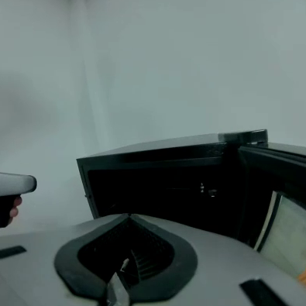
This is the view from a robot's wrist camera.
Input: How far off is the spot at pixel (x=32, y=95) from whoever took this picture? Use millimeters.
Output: 363 millimeters
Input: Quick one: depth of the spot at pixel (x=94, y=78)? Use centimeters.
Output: 56.1 centimeters
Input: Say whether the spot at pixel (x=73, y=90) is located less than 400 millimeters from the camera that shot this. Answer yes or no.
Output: no
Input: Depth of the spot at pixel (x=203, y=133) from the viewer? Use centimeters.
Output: 48.1 centimeters
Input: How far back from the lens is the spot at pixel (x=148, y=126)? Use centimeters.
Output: 55.2 centimeters
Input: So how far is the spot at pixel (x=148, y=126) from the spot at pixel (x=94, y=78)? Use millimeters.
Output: 442 millimeters
